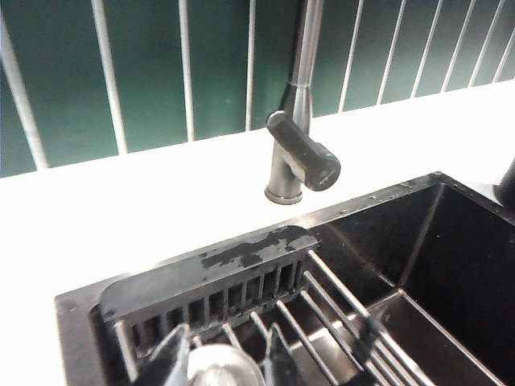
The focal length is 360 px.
Looking down the gripper's axis, the fingertips are behind the faucet at <301, 161> by 253 mm.
Relative to my fingers, the faucet at <301, 161> is on my right.
